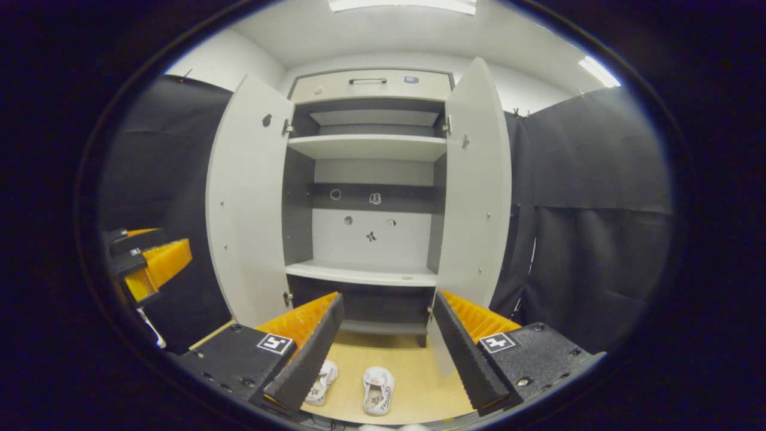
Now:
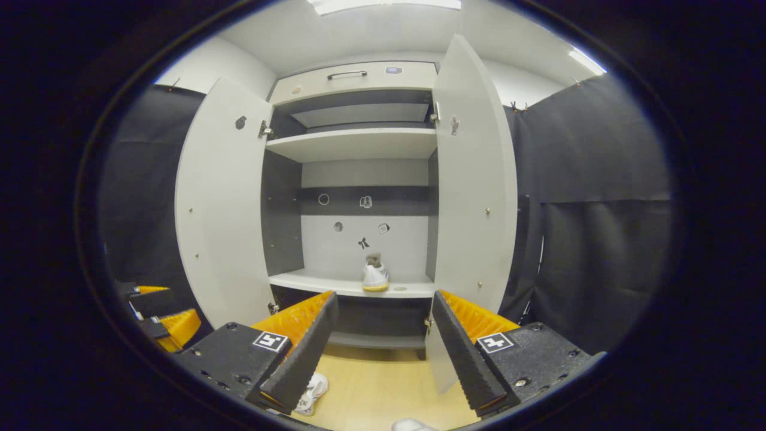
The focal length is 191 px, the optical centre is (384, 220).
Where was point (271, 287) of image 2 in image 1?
[287, 277]
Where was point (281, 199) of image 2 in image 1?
[297, 193]
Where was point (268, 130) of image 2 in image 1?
[290, 128]
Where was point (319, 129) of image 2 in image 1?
[334, 128]
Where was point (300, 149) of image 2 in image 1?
[317, 147]
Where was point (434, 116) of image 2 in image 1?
[446, 127]
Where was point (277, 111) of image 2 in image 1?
[297, 109]
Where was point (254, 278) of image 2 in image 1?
[272, 268]
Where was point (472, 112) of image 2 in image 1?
[482, 135]
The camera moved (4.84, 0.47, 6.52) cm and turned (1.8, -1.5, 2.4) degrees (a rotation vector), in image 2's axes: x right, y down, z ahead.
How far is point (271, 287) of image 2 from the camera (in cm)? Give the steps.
Same point in image 1: (287, 277)
Lens distortion: too large to triangulate
Estimated depth ≈ 46.6 cm
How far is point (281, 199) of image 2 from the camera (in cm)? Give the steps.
Same point in image 1: (297, 193)
Lens distortion: too large to triangulate
Estimated depth ≈ 56.7 cm
